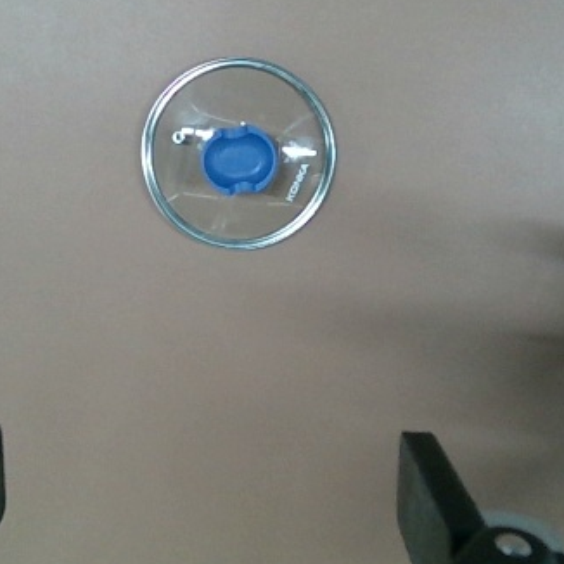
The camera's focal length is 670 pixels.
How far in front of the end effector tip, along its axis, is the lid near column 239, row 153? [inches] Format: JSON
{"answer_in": 15.5}

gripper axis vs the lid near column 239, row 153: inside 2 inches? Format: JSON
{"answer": false}

